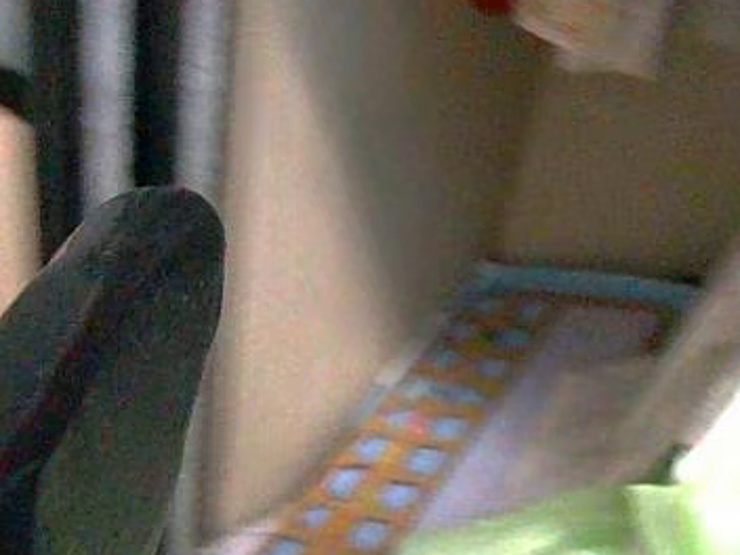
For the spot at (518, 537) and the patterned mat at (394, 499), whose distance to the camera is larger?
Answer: The patterned mat at (394, 499).
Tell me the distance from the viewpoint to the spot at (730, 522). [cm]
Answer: 31.6 centimeters.
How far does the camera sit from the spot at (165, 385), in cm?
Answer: 8.5 centimeters.
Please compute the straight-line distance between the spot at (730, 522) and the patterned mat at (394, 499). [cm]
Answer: 33.5 centimeters.
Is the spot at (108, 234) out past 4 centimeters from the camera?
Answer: Yes.
